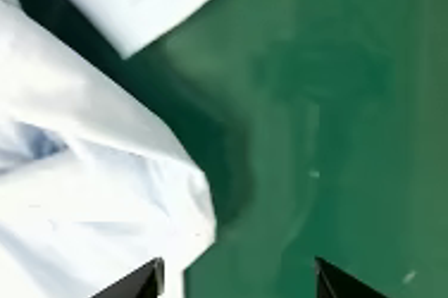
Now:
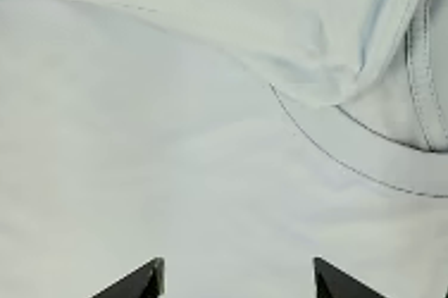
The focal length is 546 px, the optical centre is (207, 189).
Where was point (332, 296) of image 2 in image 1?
on the gripper
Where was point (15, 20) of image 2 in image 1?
out of view
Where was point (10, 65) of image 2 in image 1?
out of view
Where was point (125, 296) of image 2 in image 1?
on the gripper
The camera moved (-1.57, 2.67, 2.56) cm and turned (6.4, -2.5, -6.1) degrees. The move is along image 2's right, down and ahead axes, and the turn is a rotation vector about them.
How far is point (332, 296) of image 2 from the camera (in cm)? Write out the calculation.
Match in image 1: it moves with the camera, so can't triangulate
Estimated depth ≈ 13.9 cm
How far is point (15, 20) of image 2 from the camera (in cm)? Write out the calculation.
Match in image 1: out of view, so can't triangulate
Estimated depth ≈ 30.7 cm
